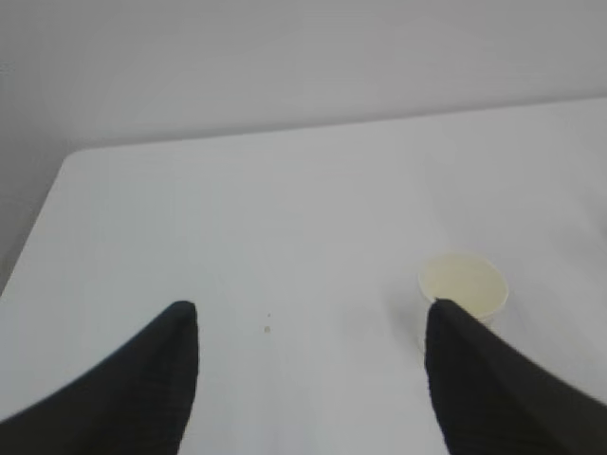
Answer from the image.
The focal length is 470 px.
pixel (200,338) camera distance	45.9 centimeters
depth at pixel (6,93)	66.7 centimeters
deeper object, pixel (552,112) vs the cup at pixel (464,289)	pixel (552,112)
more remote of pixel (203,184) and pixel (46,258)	pixel (203,184)
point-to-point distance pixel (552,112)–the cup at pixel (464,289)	50.8 centimeters
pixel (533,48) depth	74.2 centimeters
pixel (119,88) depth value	68.9 centimeters
